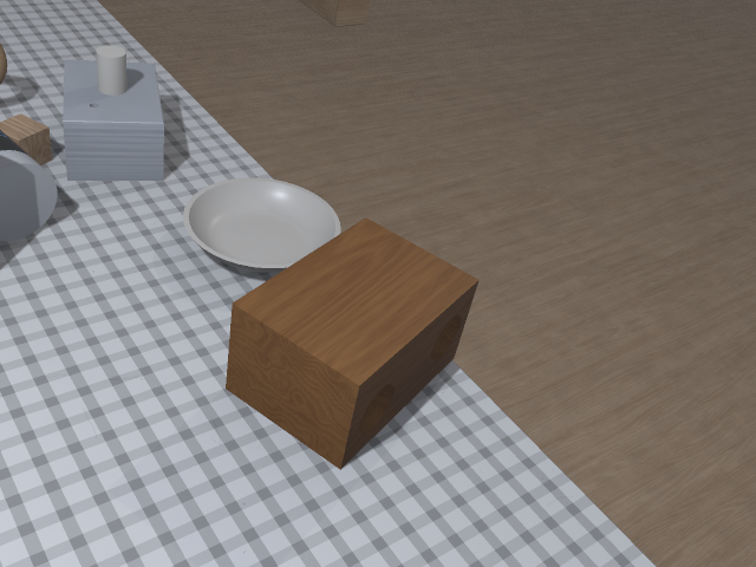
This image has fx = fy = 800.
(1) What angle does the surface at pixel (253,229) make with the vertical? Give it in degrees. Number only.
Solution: 90
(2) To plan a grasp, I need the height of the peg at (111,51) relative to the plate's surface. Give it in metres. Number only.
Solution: 0.024
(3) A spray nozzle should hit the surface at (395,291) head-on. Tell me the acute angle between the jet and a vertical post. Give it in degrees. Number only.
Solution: 0
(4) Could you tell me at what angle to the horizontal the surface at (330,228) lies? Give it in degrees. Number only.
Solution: 50
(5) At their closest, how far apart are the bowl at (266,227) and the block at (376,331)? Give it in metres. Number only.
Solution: 0.020
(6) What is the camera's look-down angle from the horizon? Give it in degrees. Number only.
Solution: 38
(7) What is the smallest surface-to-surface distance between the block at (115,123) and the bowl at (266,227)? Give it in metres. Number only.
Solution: 0.039
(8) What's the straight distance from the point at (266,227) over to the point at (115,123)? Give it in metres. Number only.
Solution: 0.104
